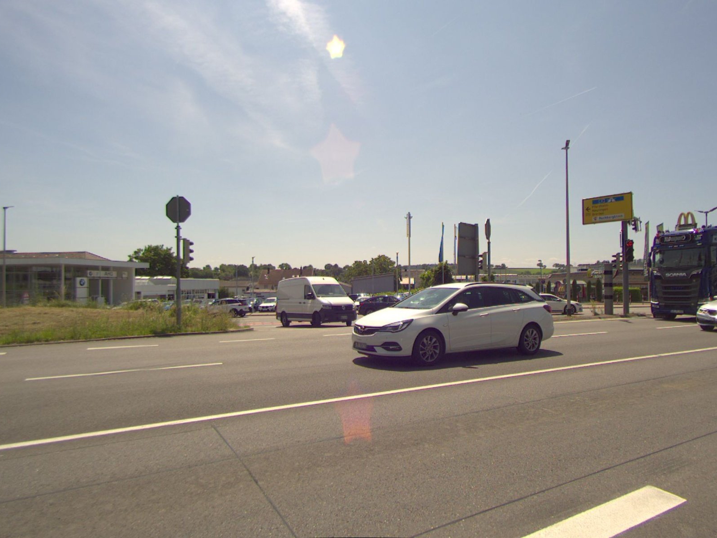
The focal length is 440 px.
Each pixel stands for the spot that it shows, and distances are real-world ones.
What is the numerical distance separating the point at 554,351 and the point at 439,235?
34789mm

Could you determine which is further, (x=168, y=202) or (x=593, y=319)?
(x=593, y=319)

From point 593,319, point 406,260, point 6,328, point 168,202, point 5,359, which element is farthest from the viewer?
point 406,260

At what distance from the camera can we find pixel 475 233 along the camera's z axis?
2556 cm

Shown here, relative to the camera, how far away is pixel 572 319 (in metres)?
17.5

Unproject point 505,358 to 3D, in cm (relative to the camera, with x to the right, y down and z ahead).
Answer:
(274, 160, 817)

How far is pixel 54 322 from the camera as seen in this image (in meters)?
14.4

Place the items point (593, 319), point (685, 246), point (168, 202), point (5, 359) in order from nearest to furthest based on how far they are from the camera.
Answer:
point (5, 359)
point (168, 202)
point (593, 319)
point (685, 246)

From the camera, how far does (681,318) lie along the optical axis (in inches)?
687

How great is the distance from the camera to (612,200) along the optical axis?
23.5 m

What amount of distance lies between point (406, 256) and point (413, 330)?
5159cm

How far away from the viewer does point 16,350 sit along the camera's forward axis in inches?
384

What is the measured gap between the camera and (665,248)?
19.8m

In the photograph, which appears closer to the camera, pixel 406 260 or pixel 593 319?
pixel 593 319

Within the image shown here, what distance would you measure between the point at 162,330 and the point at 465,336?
32.5 ft

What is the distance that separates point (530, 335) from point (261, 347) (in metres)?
5.73

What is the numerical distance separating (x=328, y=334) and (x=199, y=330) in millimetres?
5174

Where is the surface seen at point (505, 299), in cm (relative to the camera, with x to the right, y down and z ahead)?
(302, 60, 902)

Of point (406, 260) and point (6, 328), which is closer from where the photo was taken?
point (6, 328)

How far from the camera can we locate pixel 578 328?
13826mm

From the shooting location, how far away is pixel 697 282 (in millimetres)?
18559

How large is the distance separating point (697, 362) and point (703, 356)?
38.4 inches

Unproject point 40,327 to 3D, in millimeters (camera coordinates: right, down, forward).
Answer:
(-8457, 1509, 11806)
